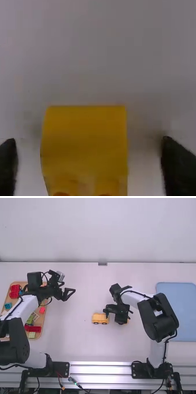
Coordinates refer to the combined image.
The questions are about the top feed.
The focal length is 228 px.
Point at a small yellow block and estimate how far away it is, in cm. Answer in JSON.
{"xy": [83, 140], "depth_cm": 7.8}
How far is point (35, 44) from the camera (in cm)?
8.1
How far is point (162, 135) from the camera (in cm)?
9.5
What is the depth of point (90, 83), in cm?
8.6
